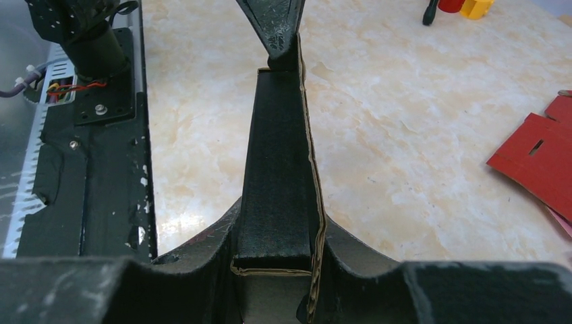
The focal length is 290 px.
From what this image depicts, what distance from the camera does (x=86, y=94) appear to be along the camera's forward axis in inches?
14.63

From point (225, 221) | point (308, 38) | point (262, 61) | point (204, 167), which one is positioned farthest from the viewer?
point (308, 38)

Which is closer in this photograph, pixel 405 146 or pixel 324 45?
pixel 405 146

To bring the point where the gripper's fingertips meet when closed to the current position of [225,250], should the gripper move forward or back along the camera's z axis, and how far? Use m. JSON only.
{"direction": "back", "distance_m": 0.063}

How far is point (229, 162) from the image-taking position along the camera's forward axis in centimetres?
33.1

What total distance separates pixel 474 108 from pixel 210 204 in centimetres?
35.9

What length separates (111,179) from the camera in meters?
0.31

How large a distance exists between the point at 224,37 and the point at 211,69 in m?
0.08

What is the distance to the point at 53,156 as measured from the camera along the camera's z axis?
321 mm

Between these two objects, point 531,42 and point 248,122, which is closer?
point 248,122

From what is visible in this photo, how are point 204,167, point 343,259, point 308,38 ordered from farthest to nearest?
point 308,38 → point 204,167 → point 343,259

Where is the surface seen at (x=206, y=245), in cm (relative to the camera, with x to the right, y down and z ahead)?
(-2.4, 2.4, 8.7)

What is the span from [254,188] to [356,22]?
482mm

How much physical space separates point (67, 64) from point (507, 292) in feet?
1.77

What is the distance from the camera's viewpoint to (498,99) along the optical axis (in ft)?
1.29

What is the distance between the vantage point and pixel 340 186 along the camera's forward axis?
1.034 feet

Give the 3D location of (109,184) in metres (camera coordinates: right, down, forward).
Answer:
(-0.188, 0.022, 0.308)

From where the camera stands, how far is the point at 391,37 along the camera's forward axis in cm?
47.4

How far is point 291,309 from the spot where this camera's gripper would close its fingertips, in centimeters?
6.0

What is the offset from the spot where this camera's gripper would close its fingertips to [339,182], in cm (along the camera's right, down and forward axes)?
(6.2, 0.0, 16.9)

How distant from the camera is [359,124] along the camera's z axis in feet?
1.20

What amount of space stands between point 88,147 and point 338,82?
12.76 inches

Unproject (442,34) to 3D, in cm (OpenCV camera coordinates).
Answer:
(26.0, -21.5, 48.1)

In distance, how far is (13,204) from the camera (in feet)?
0.95

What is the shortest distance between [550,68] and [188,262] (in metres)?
0.58

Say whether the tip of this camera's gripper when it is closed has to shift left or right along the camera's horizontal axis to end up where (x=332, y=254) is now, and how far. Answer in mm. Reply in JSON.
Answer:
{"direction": "right", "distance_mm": 17}

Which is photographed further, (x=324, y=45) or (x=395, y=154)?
(x=324, y=45)
